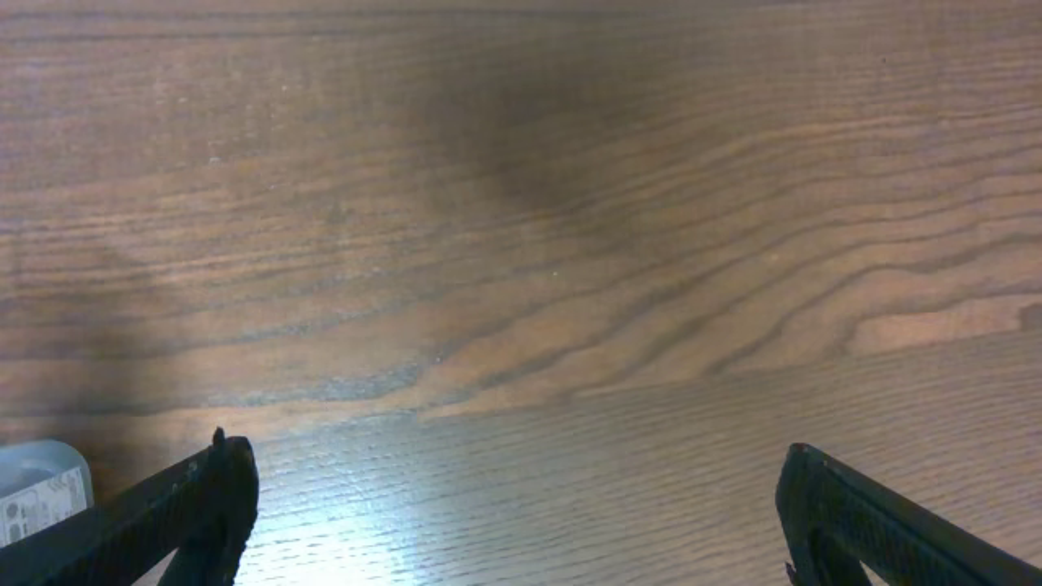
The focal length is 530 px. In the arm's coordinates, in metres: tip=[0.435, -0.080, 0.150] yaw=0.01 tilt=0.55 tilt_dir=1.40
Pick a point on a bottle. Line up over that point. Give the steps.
Bottle: at (44, 472)
Going straight down, the gripper lands at: (481, 401)
Offset right in the picture ≈ -0.188 m
Offset up in the picture ≈ -0.029 m
Picture right, in the arm's axes = (cos(yaw), sin(yaw)) = (cos(0.01), sin(0.01)) = (1.000, 0.010)
Picture up, in the arm's axes = (-sin(yaw), cos(yaw)) = (-0.010, 1.000)
Move = offset right × picture right + offset up × picture up = -0.188 × (1.000, 0.010) + (-0.029) × (-0.010, 1.000) = (-0.188, -0.031) m
Target = tip + move = (0.435, -0.080) + (-0.188, -0.031) = (0.247, -0.111) m
Distance to move = √((-0.188)² + (-0.031)²) = 0.191 m
Lined up before moving (within 0.02 m)? 0.191 ≥ 0.02, so no
